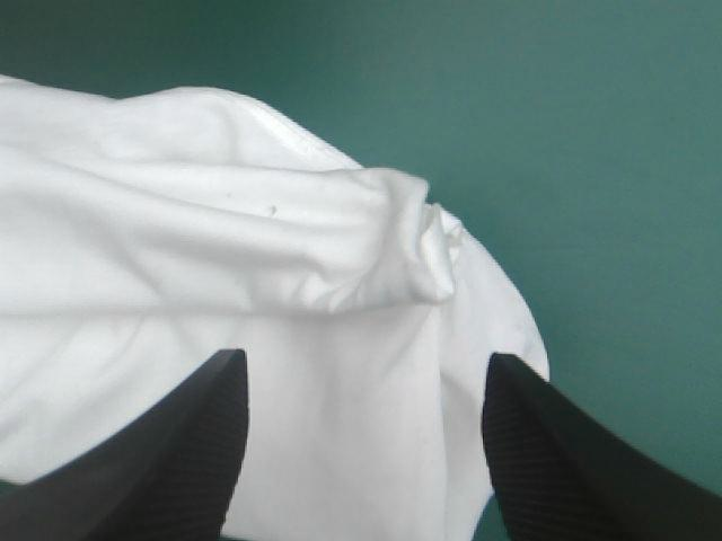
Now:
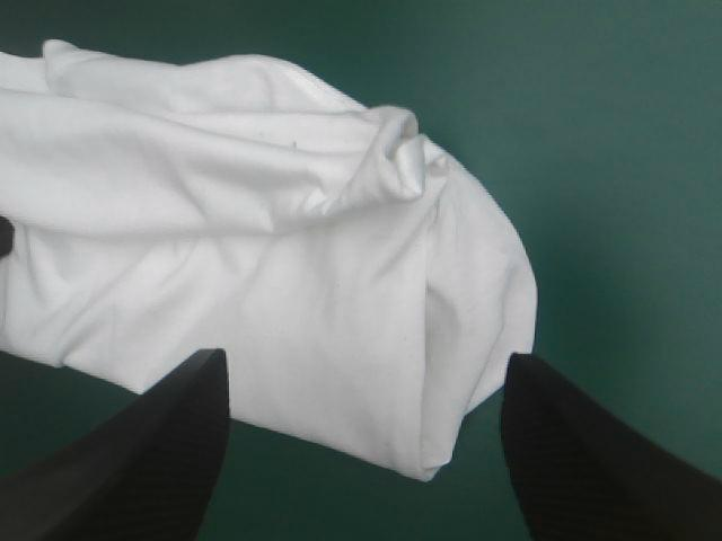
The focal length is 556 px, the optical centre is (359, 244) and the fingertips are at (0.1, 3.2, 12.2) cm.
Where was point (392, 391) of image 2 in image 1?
[410, 502]
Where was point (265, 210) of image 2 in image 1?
[243, 290]
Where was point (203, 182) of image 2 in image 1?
[160, 256]
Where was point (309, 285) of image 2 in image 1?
[300, 377]
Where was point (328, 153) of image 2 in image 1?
[323, 227]
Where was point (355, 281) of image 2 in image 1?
[362, 377]
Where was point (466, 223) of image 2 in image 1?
[478, 300]
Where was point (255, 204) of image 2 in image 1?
[230, 284]
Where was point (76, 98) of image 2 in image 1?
out of view
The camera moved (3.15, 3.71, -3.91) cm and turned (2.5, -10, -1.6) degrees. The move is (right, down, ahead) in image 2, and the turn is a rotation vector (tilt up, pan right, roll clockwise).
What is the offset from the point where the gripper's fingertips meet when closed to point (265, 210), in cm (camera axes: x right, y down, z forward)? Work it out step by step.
Match in image 1: (243, 290)
Lens distortion: small
With the camera's turn undone = (243, 290) rotated by (-2.5, 10, 1.6) degrees = (340, 312)
Disparity in y = 312 - 210 = 102 px
Pixels from centre = 312 - 244 = 68 px
Depth = (focal length * move down - pixels from centre * move ahead) / disparity = (556 * 3.71 - 68 * (-3.91)) / 102 = (2062.76 - (-265.88)) / 102 = 2328.64 / 102 = 22.8 cm
Right of the camera = (x - centre x) * depth / focal length = (265 - 359) * 22.8 / 556 = -3.9 cm
Down from the camera = (y - centre y) * depth / focal length = (210 - 244) * 22.8 / 556 = -1.4 cm
From the fingertips = (right, down, depth) - fingertips = (-3.9, -1.4, 22.8) - (0.1, 3.2, 12.2) = (-4.0, -4.6, 10.6) cm
Would the fingertips close on that exact spot? no
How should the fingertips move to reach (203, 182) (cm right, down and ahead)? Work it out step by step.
Match in image 1: (160, 256)
Lens distortion: small
With the camera's turn undone = (160, 256) rotated by (-2.5, 10, 1.6) degrees = (263, 275)
Disparity in y = 275 - 182 = 93 px
Pixels from centre = 275 - 244 = 31 px
Depth = (focal length * move down - pixels from centre * move ahead) / disparity = (556 * 3.71 - 31 * (-3.91)) / 93 = (2062.76 - (-121.21)) / 93 = 2183.97 / 93 = 23.5 cm
Right of the camera = (x - centre x) * depth / focal length = (203 - 359) * 23.5 / 556 = -6.6 cm
Down from the camera = (y - centre y) * depth / focal length = (182 - 244) * 23.5 / 556 = -2.6 cm
From the fingertips = (right, down, depth) - fingertips = (-6.6, -2.6, 23.5) - (0.1, 3.2, 12.2) = (-6.7, -5.8, 11.3) cm
Would the fingertips close on that exact spot? no
